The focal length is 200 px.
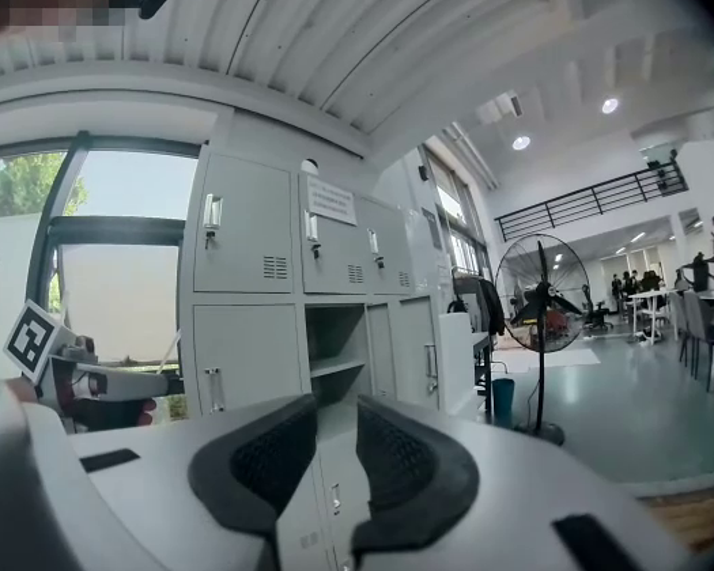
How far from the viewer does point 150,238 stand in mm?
790

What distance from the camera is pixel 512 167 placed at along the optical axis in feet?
14.439

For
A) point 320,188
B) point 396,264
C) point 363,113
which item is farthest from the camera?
point 363,113

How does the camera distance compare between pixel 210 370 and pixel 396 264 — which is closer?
pixel 210 370

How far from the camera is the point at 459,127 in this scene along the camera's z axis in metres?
3.517

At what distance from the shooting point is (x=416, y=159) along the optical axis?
250.6cm

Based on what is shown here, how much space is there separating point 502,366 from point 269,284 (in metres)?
3.747

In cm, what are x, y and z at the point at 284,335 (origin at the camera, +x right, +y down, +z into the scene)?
(-19.1, 13.1, 51.3)

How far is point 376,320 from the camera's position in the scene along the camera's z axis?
703 millimetres

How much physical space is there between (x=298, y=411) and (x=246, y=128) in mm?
1586

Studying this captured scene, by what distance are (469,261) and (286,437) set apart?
444.6cm

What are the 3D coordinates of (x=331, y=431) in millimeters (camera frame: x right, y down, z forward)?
(-77, 474, 570)

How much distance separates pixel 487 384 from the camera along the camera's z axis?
5.606 ft

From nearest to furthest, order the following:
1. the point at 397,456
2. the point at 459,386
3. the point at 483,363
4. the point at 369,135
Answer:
the point at 397,456 < the point at 459,386 < the point at 369,135 < the point at 483,363

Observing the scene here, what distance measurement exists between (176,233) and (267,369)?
39.42 inches

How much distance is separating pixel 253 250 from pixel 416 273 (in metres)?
0.868

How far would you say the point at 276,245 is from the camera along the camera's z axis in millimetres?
553

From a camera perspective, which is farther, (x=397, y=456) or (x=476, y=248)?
(x=476, y=248)

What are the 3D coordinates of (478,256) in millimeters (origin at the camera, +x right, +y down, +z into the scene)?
(2714, -673, 4305)

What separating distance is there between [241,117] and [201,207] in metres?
1.141

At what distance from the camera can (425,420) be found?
76 mm

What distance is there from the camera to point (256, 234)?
518mm

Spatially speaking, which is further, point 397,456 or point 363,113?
point 363,113
